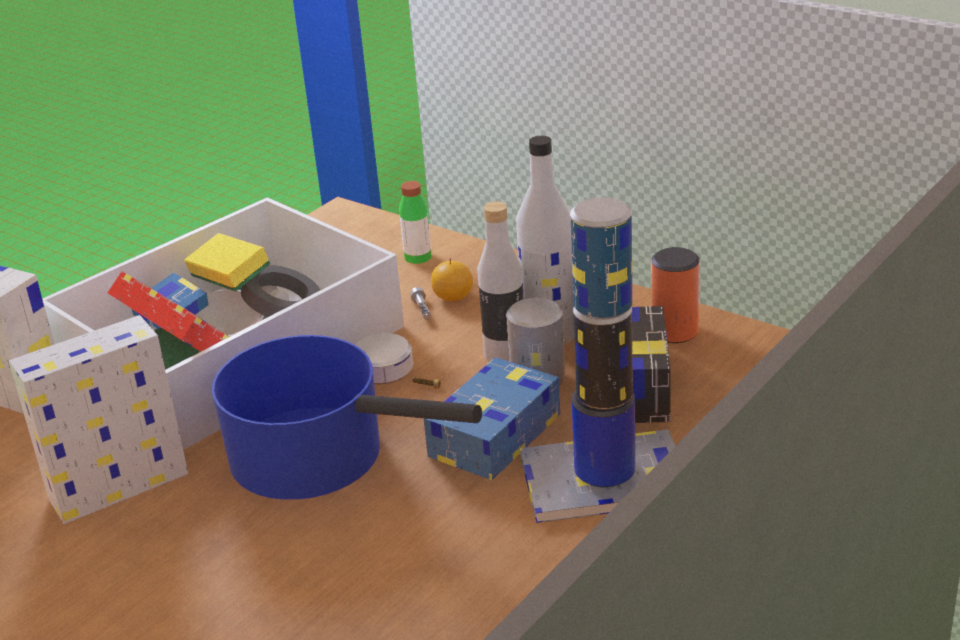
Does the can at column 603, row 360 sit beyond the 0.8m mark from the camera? Yes
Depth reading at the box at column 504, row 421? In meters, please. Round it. Depth: 1.7m.
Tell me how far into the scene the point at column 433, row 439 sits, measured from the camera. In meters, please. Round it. Depth: 1.7m.
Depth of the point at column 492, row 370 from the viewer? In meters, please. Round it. I'd estimate 1.8m.
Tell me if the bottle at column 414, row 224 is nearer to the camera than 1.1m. No
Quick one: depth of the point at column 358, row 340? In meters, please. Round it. Its depth is about 2.0m.
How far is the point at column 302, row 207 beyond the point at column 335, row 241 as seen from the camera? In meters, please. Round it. The point at column 302, row 207 is farther by 2.3m.
